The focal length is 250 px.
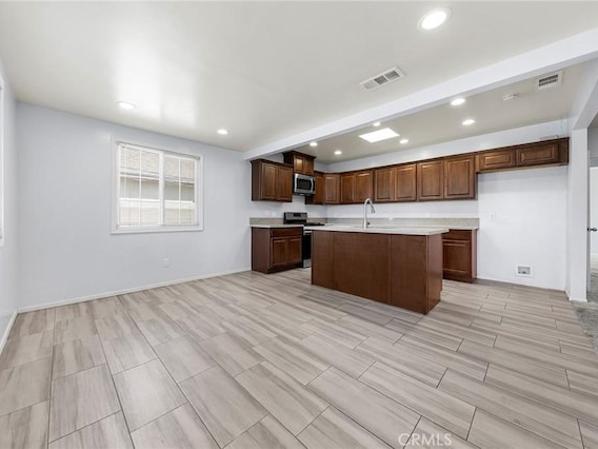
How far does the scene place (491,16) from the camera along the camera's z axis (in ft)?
5.90

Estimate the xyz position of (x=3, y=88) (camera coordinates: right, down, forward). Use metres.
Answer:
(-2.69, -1.24, 2.11)

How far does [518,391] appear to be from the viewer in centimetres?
169

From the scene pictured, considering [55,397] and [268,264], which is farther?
[268,264]

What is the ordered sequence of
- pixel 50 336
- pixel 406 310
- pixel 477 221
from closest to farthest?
pixel 50 336 → pixel 406 310 → pixel 477 221

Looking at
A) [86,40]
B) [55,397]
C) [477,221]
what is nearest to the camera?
[55,397]

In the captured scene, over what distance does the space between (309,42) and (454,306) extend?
10.8 ft

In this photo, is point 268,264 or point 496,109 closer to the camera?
point 496,109

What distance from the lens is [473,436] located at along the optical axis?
4.36ft

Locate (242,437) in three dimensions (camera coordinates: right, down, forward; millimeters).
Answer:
(-290, 1079, 1251)

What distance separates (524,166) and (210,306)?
503 cm

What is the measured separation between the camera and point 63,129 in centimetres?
302

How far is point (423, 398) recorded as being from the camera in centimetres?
159

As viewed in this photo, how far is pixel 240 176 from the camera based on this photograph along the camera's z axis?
5062mm

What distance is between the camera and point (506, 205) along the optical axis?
442 centimetres

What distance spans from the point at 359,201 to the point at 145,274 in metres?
4.63

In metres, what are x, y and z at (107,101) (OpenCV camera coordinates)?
(-2.26, -1.45, 2.81)

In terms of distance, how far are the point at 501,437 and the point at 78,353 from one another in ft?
9.59

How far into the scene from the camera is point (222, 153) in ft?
15.6

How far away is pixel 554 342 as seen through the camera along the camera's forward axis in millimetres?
2363

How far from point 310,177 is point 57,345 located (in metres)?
5.06

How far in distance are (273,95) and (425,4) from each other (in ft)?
5.27

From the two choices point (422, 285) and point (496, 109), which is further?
point (496, 109)
